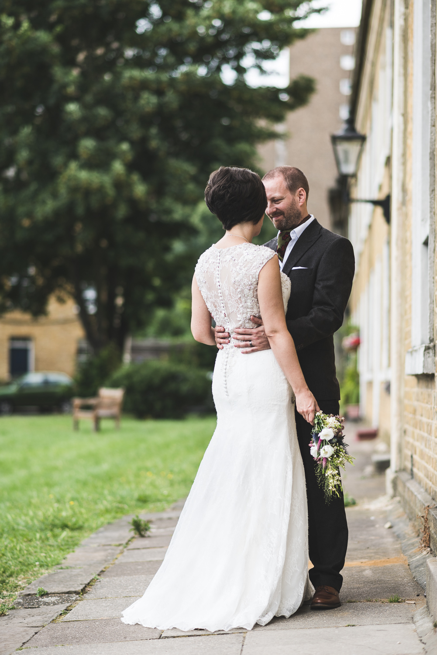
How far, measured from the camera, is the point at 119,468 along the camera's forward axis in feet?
33.0

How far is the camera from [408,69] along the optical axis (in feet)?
19.4

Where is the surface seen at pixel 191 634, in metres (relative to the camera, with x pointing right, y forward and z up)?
(-0.12, 3.22, -1.37)

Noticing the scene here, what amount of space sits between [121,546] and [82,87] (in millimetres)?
16762

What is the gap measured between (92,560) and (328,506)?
2127 mm

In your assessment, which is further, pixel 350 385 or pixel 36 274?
pixel 36 274

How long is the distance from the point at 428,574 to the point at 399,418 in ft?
10.6

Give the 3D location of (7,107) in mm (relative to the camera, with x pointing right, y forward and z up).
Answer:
(-5796, 19859, 6054)

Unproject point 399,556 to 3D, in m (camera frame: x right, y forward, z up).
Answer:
(1.09, 4.33, -1.38)

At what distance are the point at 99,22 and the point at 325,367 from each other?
63.5 ft

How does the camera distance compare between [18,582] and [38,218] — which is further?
[38,218]

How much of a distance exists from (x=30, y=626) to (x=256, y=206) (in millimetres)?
2339

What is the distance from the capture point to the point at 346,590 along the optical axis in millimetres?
3734

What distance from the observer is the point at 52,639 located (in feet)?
10.9

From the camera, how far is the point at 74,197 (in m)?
18.6

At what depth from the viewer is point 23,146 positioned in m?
19.1

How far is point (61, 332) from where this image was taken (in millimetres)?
36094

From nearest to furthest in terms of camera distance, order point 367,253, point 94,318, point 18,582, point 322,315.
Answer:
point 322,315, point 18,582, point 367,253, point 94,318

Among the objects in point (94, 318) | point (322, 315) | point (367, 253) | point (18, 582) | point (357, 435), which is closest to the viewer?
point (322, 315)

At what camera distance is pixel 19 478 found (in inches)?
379

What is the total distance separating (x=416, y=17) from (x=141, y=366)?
16.8 m

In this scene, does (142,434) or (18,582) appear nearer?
(18,582)

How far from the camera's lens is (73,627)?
137 inches
